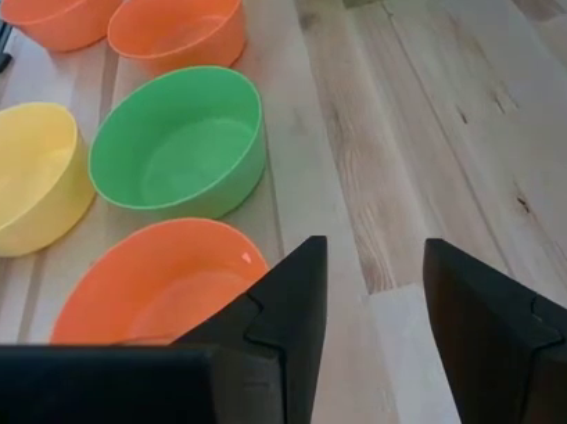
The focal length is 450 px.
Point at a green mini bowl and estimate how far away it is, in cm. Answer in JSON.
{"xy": [179, 151], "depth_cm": 34.0}
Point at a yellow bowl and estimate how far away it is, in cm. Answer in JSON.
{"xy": [3, 196], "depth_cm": 35.0}
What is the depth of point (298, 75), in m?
0.37
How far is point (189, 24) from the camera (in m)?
0.43
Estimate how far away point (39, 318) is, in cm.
28.8
